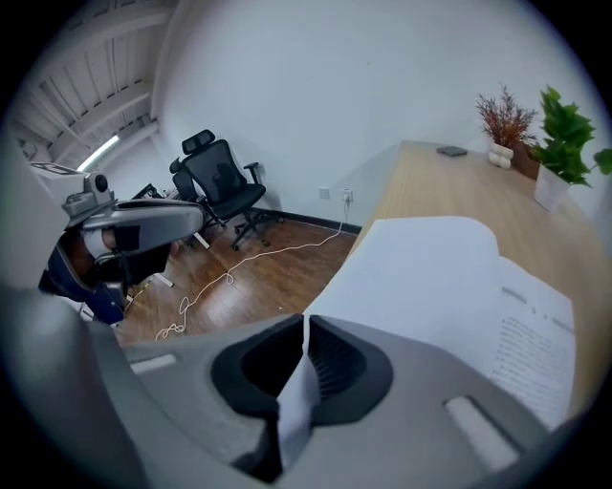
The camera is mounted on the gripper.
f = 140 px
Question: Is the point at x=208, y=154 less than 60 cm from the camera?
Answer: No.

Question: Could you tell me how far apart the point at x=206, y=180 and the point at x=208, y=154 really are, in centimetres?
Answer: They're about 28.1 cm apart.

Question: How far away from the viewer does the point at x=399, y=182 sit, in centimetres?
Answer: 27.7 cm from the camera.

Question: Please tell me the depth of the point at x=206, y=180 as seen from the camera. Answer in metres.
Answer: Depth: 1.253 m.

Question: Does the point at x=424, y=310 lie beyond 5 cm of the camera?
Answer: Yes.

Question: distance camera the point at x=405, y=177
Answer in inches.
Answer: 11.3 in from the camera.

